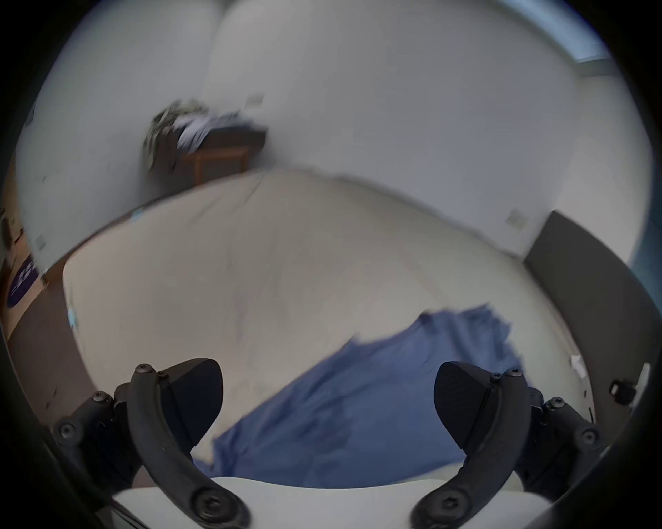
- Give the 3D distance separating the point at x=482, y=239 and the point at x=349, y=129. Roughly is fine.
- 48 in
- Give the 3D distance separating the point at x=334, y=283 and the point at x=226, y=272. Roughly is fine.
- 10 in
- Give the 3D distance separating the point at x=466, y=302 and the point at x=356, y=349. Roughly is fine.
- 17 in
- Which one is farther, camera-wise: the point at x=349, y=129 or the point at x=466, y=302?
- the point at x=349, y=129
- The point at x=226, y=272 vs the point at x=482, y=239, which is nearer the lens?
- the point at x=226, y=272
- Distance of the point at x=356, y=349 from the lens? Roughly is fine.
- 13 in
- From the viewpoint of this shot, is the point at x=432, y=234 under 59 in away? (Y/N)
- Y
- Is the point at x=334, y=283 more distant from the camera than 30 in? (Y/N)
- N
